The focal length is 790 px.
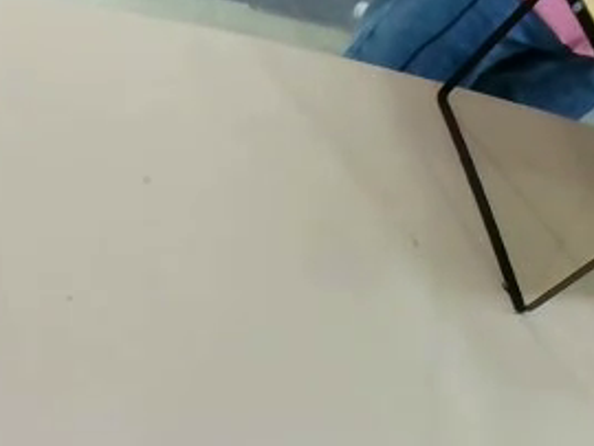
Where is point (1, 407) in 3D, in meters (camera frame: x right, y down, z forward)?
(-0.152, 0.089, 0.378)

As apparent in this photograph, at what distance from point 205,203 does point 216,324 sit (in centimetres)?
9.7

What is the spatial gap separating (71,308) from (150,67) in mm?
243

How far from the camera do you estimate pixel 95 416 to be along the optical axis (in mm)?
414

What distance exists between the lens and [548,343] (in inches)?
26.59

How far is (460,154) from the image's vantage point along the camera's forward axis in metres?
0.768

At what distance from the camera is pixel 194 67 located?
25.45 inches

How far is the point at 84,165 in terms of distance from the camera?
20.39 inches

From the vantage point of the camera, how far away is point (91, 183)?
514 mm

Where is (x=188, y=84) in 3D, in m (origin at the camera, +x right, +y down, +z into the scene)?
(-0.087, -0.113, 0.630)

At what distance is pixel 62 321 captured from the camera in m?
0.437

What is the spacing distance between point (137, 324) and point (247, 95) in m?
0.256

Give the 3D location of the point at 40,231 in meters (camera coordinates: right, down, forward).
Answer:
(-0.154, 0.002, 0.463)

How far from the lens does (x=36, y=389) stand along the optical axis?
399 mm

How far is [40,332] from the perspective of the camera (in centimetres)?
42.3
